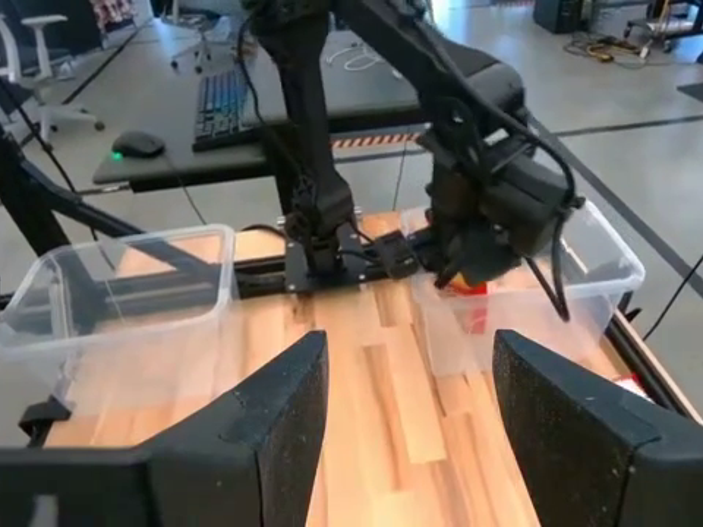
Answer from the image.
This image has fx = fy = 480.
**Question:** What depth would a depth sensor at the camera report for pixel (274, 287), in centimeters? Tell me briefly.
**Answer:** The z-distance from the camera to pixel (274, 287) is 75.3 cm.

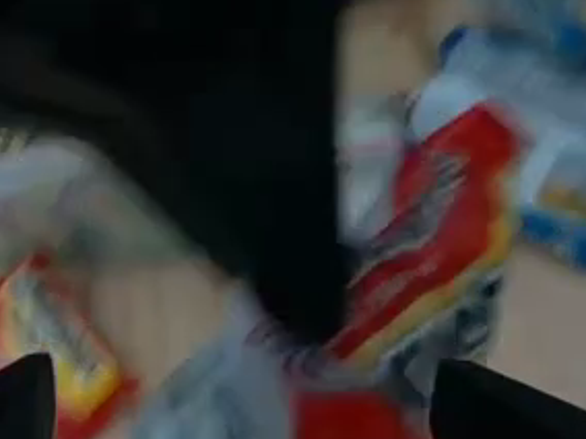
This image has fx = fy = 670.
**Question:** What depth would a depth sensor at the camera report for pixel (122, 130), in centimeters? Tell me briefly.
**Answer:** The z-distance from the camera to pixel (122, 130) is 10.8 cm.

